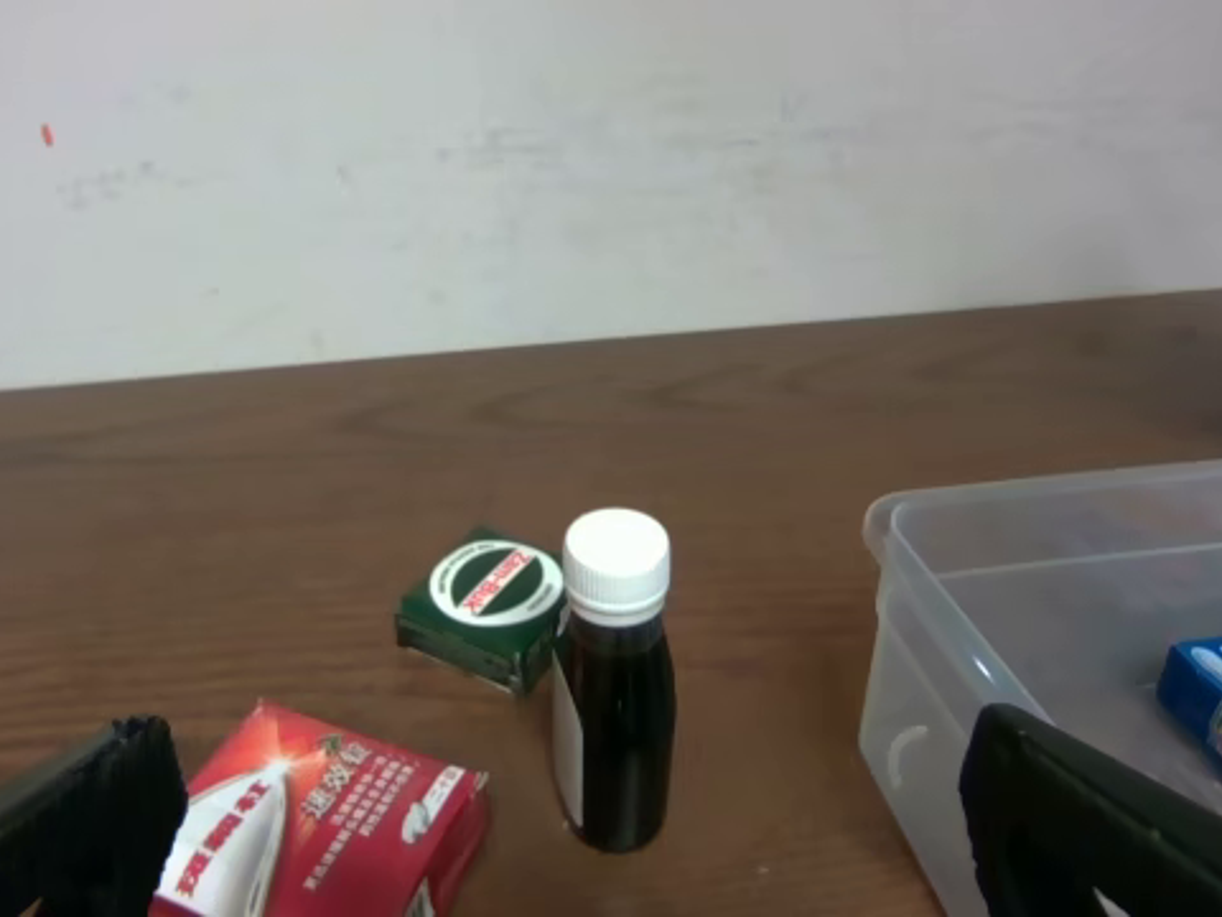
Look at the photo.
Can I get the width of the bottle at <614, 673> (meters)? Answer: 0.036
